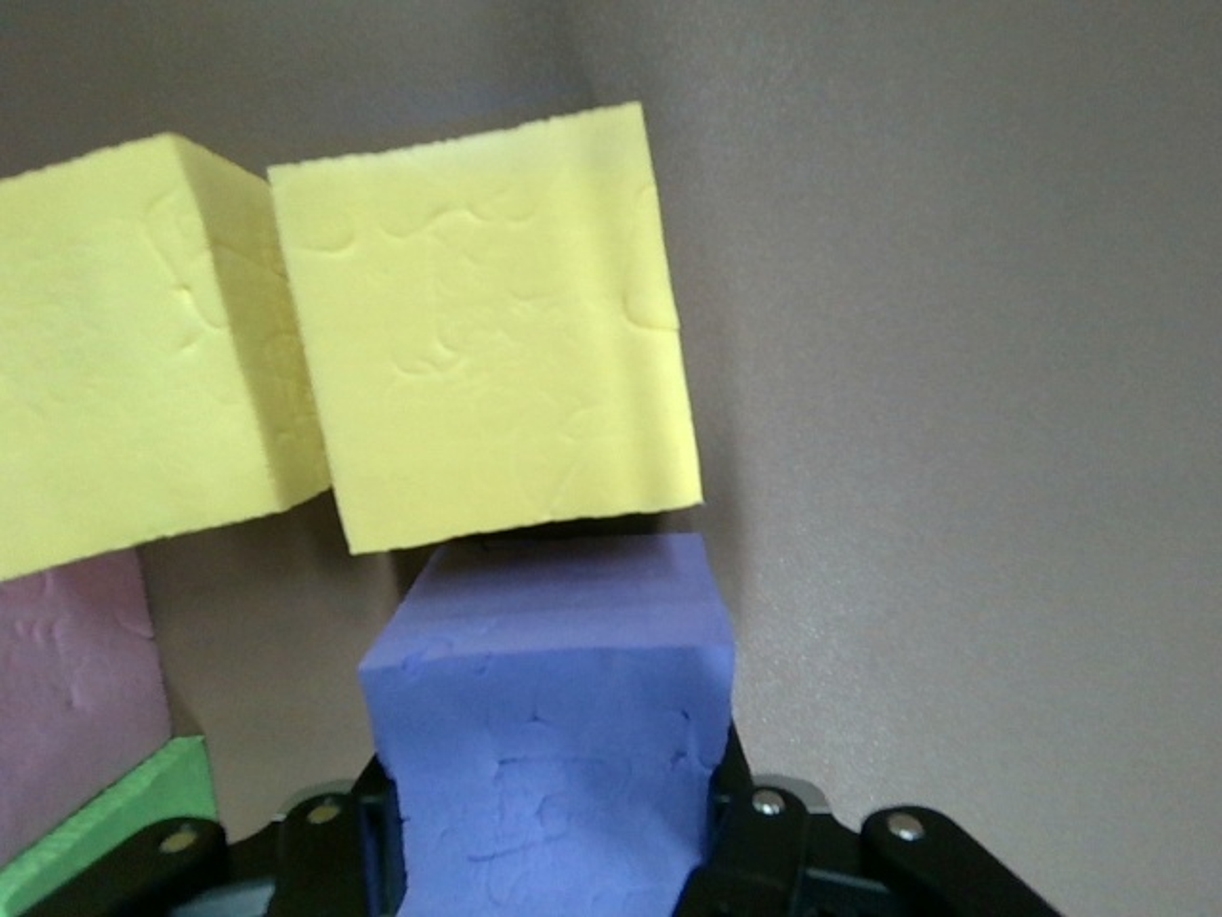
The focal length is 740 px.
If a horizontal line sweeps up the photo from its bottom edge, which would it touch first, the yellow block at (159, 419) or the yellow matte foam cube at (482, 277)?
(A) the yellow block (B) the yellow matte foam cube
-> A
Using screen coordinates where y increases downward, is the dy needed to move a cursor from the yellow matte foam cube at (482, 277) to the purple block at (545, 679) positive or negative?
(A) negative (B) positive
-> B
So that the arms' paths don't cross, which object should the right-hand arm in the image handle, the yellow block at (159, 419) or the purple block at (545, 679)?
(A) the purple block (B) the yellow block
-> A
